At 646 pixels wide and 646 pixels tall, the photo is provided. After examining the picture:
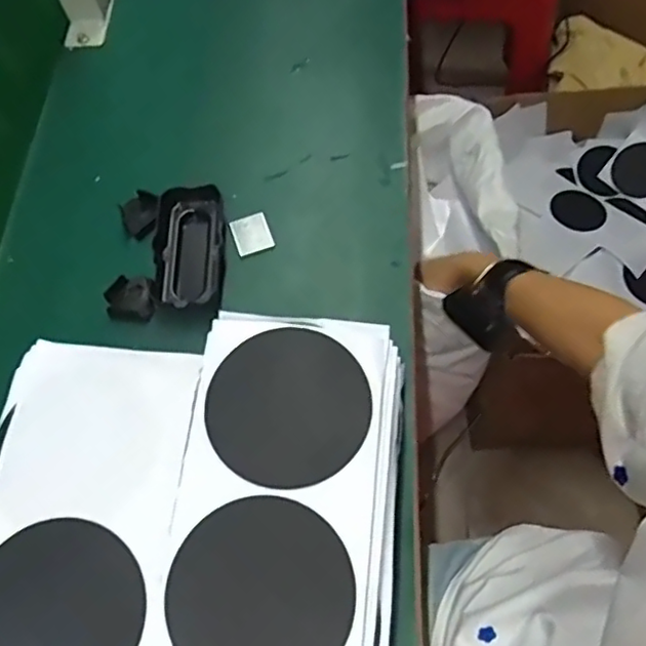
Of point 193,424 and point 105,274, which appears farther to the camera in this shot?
point 105,274

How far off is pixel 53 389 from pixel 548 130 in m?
1.024

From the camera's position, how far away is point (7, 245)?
0.535 m

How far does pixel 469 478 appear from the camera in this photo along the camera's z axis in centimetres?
110.9

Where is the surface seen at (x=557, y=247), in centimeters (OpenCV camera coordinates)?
(39.7, -12.8, 105.6)

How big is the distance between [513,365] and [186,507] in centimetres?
77.1

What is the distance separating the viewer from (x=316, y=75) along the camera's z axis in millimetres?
560

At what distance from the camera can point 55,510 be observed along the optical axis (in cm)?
34.1

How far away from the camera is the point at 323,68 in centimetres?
56.1

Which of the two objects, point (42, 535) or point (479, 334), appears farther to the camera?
point (479, 334)

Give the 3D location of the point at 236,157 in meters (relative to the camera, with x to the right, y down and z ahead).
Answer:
(-0.077, -0.146, 0.550)

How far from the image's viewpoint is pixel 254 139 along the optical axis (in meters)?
0.553

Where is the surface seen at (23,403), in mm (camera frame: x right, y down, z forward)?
(-177, 48, 368)

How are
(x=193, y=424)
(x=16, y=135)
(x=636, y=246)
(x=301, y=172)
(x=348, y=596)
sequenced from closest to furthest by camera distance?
1. (x=348, y=596)
2. (x=193, y=424)
3. (x=301, y=172)
4. (x=16, y=135)
5. (x=636, y=246)

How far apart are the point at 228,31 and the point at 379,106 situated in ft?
0.644

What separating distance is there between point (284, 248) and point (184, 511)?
0.239 m

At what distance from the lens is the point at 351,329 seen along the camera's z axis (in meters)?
0.380

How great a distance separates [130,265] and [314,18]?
296mm

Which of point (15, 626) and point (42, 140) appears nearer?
point (15, 626)

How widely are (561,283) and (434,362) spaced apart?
0.311m

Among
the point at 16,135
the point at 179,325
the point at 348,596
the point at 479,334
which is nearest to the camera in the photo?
the point at 348,596

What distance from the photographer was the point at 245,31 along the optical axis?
614 millimetres

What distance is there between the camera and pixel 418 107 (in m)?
0.865
